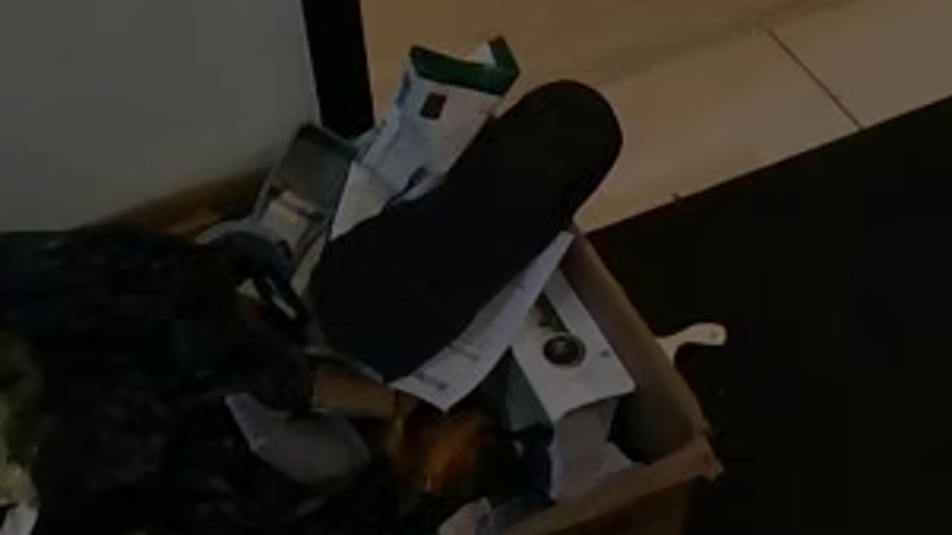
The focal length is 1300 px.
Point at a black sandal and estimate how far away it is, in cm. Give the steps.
Position in the image: (466, 226)
Edge pixels: (325, 344), (614, 113)
Size in the image = sqrt((614 - 325)^2 + (344 - 113)^2) = 370 px
Real size ≈ 20.3 cm
Distance = focal length * real size / size in the image = 1300 * 20.3 / 370 = 71.3 cm
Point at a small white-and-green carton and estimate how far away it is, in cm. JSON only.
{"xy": [434, 93], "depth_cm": 69.6}
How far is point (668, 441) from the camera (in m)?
0.675
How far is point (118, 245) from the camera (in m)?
0.666
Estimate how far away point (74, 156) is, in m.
0.691
